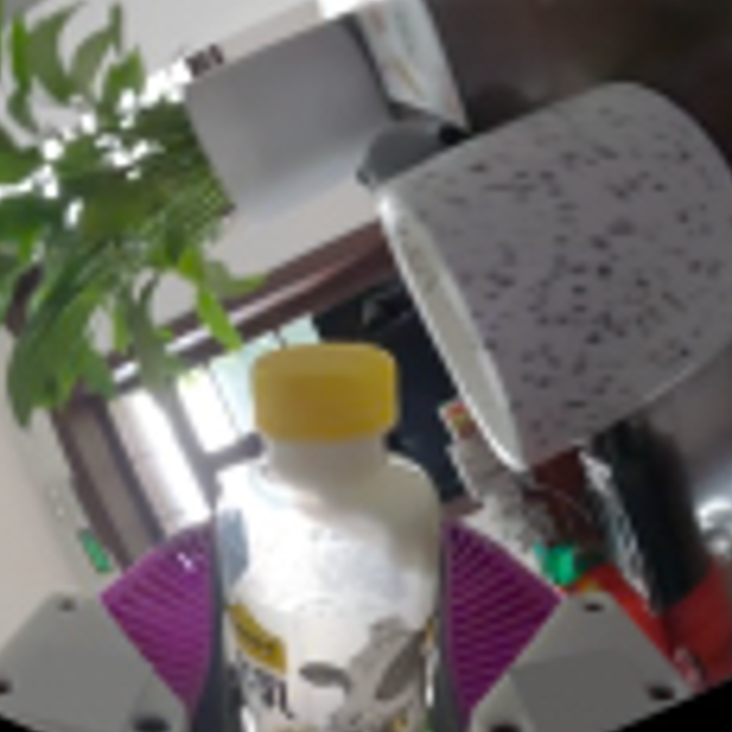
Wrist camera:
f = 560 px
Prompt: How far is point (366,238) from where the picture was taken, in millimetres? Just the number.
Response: 3381

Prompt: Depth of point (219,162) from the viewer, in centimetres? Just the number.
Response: 42.9

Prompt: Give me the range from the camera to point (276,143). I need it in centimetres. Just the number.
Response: 43.9

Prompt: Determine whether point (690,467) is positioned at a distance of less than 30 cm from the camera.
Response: Yes.

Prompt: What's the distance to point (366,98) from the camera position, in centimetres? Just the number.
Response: 44.4

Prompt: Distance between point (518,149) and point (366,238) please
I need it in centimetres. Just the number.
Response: 332.5

